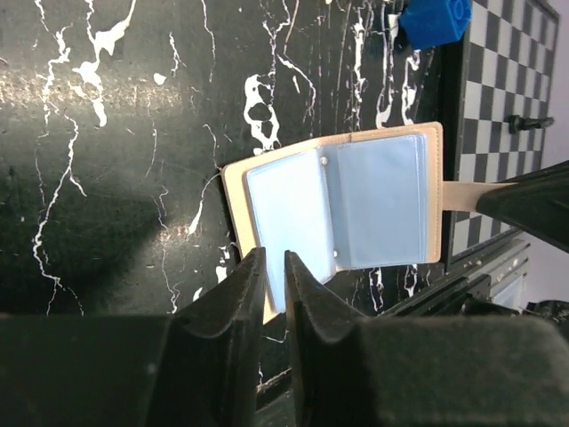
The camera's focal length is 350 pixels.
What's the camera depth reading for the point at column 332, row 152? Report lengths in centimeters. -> 24
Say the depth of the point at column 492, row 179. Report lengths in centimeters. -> 42
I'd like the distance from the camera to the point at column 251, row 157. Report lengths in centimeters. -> 20
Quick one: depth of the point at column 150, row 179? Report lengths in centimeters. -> 17
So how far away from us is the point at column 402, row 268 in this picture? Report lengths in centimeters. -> 34
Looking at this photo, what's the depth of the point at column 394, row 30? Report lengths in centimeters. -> 28
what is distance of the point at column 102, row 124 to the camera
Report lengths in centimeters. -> 15
